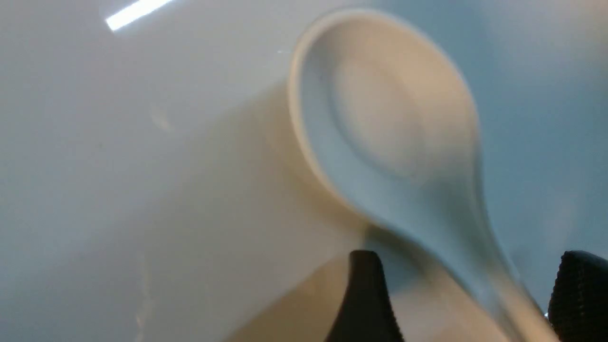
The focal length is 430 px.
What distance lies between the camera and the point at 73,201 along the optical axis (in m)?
0.102

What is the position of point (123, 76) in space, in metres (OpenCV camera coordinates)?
(-0.043, -0.024, 0.102)

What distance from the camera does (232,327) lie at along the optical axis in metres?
0.117

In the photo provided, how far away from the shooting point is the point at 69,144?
10.0 cm

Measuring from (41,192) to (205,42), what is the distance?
5.2 centimetres

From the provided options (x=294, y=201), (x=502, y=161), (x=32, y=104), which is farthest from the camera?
(x=502, y=161)

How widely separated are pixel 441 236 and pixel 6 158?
0.115 m

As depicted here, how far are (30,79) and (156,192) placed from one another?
3.7 cm

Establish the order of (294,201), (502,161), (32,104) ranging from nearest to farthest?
(32,104) < (294,201) < (502,161)

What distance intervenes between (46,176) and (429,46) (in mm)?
105

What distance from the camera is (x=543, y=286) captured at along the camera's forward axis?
0.487 feet

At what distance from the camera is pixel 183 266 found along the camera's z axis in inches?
4.38

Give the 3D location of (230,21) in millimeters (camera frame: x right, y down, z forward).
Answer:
(-19, -39, 107)

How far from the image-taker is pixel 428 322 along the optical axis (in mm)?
134

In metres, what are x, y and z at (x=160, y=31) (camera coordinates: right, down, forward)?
(-0.035, -0.035, 0.103)

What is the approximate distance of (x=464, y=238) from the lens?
13.2cm

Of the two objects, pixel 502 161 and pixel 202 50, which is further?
pixel 502 161

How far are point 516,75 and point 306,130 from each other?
7.1 centimetres

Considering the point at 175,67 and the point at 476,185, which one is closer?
the point at 175,67

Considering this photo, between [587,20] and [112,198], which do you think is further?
[587,20]

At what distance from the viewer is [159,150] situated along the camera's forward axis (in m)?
0.106

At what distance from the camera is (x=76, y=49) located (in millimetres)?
99

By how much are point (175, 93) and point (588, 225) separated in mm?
144
